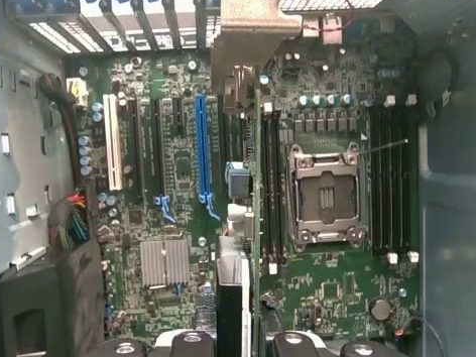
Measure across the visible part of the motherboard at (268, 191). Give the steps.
True size ≈ 31.1 cm
Opposite edges: (89, 214), (416, 173)
Apparent size = sqrt((416 - 89)^2 + (214 - 173)^2) = 330 px
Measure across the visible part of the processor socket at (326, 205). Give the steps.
True size ≈ 8.5 cm
Opposite edges: (324, 153), (328, 242)
Apparent size = sqrt((328 - 324)^2 + (242 - 153)^2) = 89 px
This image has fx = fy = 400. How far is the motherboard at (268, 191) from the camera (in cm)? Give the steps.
Depth = focal length * true size / apparent size = 400 * 31.1 / 330 = 37.7 cm
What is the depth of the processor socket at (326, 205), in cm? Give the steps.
Depth = focal length * true size / apparent size = 400 * 8.5 / 89 = 38.2 cm
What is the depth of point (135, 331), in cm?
38.3
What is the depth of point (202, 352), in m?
0.10
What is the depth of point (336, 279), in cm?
38.7
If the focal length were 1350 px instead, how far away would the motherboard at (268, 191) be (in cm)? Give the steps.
Depth = focal length * true size / apparent size = 1350 * 31.1 / 330 = 127.2 cm
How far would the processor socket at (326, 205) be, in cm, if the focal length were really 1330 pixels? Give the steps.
Depth = focal length * true size / apparent size = 1330 * 8.5 / 89 = 127.0 cm
